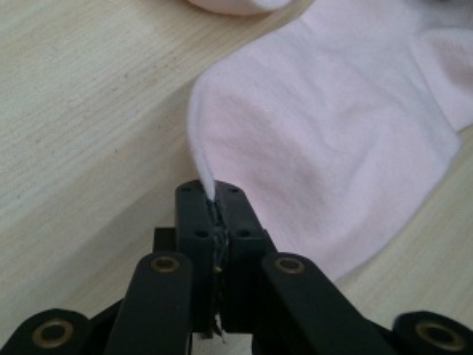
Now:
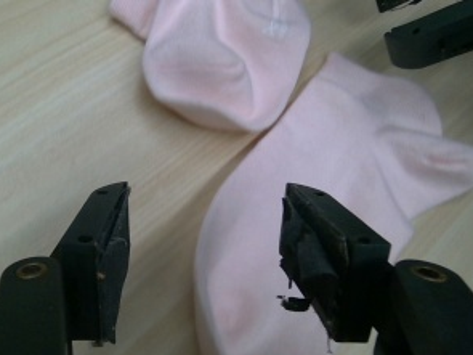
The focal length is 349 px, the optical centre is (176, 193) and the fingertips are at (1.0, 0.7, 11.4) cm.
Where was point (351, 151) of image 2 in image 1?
[386, 51]
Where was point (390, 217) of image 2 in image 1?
[432, 125]
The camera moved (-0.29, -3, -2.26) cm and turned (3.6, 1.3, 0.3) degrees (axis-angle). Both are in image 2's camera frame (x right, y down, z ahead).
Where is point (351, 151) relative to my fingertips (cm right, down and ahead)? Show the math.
Same point in image 1: (386, 51)
Lens distortion: small
With the camera's turn undone = (386, 51) rotated by (-3.6, -1.3, -0.3) degrees = (370, 77)
Parallax in y = 77 - 151 = -74 px
Pixels from centre = 77 - 193 = -116 px
Depth = (focal length × move down - pixels from centre × move ahead) / parallax = (349 × (-3) - (-116) × (-2.26)) / (-74) = (-1047 - 262.16) / (-74) = -1309.16 / (-74) = 17.7 cm
Right of the camera = (x - centre x) × depth / focal length = (351 - 176) × 17.7 / 349 = 8.9 cm
Down from the camera = (y - centre y) × depth / focal length = (151 - 193) × 17.7 / 349 = -2.1 cm
Offset = (right, down, depth) - fingertips = (8.9, -2.1, 17.7) - (1.0, 0.7, 11.4) = (7.9, -2.8, 6.3) cm
Would the fingertips close on that exact spot? no
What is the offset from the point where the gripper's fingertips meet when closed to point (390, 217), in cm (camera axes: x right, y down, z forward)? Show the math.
Same point in image 1: (432, 125)
Lens distortion: small
With the camera's turn undone = (432, 125) rotated by (-3.6, -1.3, -0.3) degrees = (417, 147)
Parallax in y = 147 - 217 = -70 px
Pixels from centre = 147 - 193 = -46 px
Depth = (focal length × move down - pixels from centre × move ahead) / parallax = (349 × (-3) - (-46) × (-2.26)) / (-70) = (-1047 - 103.96) / (-70) = -1150.96 / (-70) = 16.4 cm
Right of the camera = (x - centre x) × depth / focal length = (390 - 176) × 16.4 / 349 = 10.1 cm
Down from the camera = (y - centre y) × depth / focal length = (217 - 193) × 16.4 / 349 = 1.1 cm
Offset = (right, down, depth) - fingertips = (10.1, 1.1, 16.4) - (1.0, 0.7, 11.4) = (9.1, 0.4, 5.0) cm
Would the fingertips close on that exact spot? no
